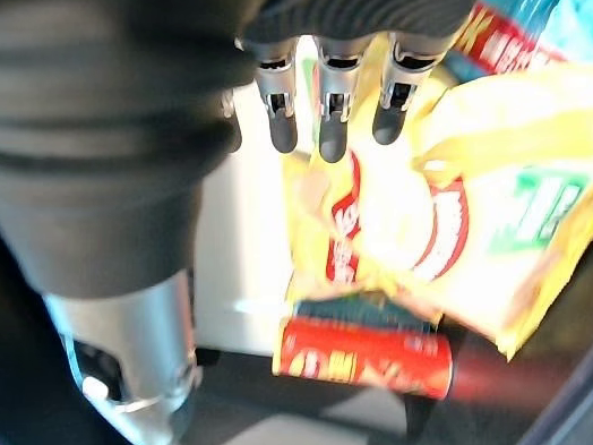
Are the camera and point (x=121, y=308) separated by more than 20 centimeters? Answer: No.
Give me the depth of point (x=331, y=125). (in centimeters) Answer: 17.2 centimeters.
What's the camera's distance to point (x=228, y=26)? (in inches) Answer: 2.2 inches.
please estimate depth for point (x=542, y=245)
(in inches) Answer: 9.2 inches.
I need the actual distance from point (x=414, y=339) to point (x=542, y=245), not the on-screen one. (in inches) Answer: 8.0 inches.
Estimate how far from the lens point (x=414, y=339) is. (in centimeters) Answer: 40.1 centimeters.
